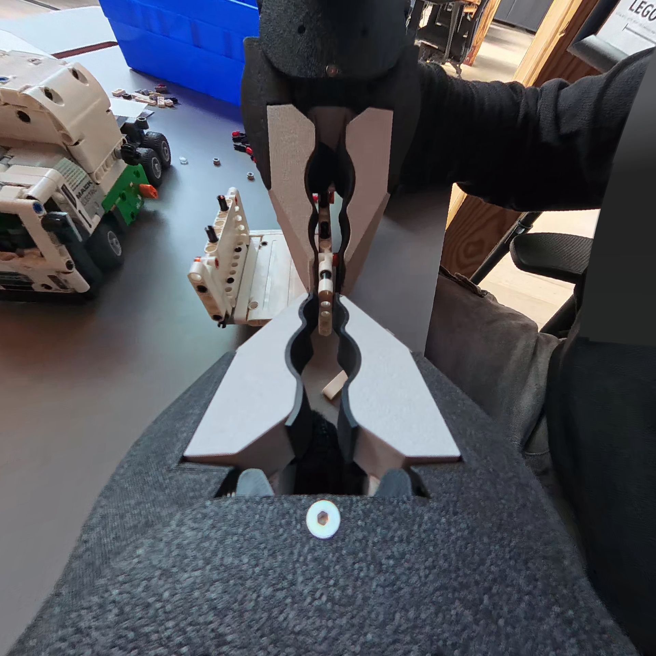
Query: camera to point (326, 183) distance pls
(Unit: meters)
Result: 0.181 m
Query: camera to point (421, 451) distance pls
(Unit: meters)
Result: 0.065 m
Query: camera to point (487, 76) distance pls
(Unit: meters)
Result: 3.412 m
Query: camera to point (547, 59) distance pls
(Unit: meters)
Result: 0.508 m
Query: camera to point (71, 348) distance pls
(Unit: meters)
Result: 0.172 m
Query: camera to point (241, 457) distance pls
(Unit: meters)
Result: 0.064 m
